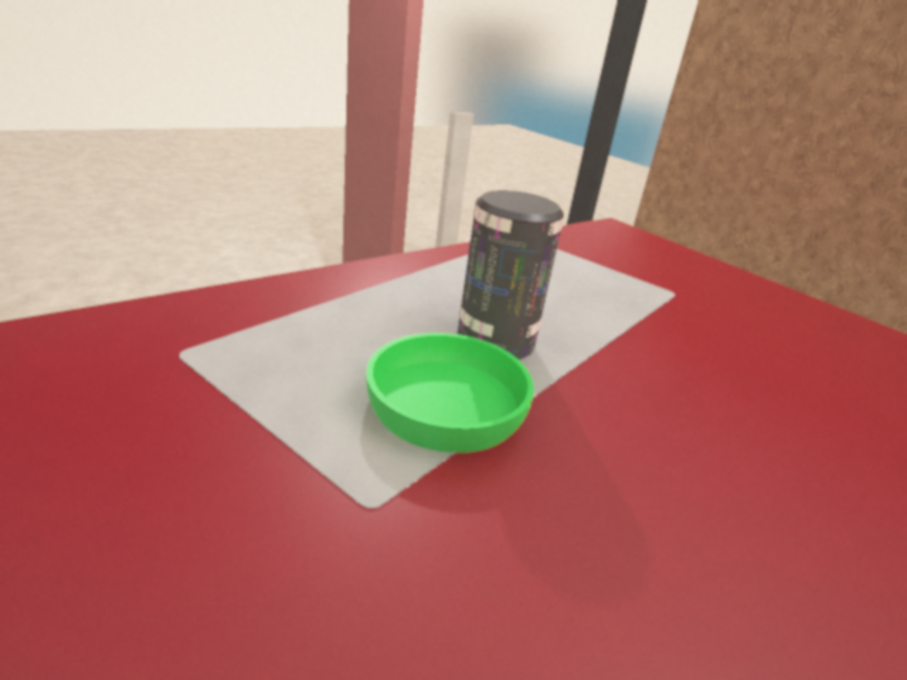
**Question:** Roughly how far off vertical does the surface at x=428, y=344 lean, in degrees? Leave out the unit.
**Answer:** 6

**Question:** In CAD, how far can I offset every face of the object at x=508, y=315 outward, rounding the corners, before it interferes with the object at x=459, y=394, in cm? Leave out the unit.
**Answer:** 1.0

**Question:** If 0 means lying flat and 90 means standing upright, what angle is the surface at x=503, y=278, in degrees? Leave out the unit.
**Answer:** 90

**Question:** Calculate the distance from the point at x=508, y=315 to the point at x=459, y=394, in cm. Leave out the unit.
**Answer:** 7.3

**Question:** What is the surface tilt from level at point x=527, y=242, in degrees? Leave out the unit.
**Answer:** 90

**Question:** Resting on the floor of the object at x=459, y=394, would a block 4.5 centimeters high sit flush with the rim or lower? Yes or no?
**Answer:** No.

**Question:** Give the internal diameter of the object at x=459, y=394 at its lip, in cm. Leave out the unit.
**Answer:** 10.5

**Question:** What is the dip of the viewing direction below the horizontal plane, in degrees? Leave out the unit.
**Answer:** 30

